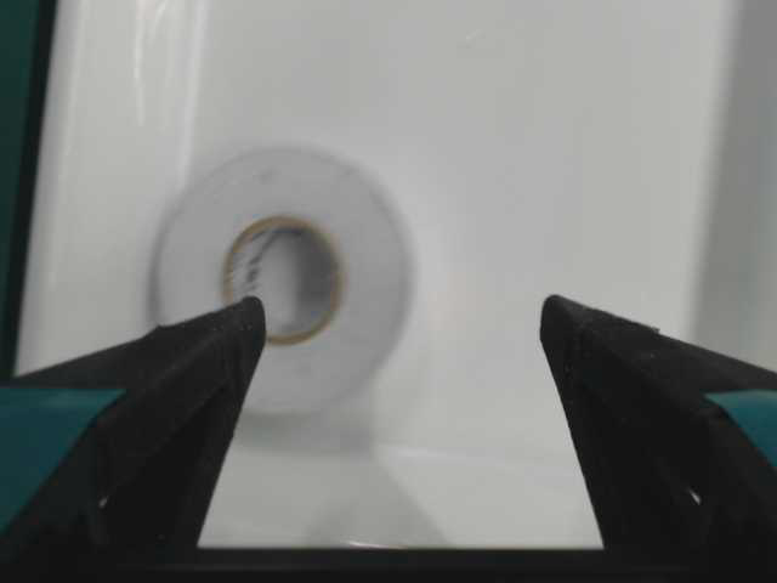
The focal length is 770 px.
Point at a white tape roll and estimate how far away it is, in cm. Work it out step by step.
Pixel: (282, 279)
Opposite edges: (197, 186), (381, 362)
Span in the image = sqrt((381 - 197)^2 + (362 - 186)^2) = 255 px
Physical span: about 7.2 cm
Distance = focal length * physical span / span in the image = 770 * 7.2 / 255 = 21.7 cm
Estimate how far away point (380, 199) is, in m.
0.214
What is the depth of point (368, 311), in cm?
21.5
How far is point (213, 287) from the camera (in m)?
0.221
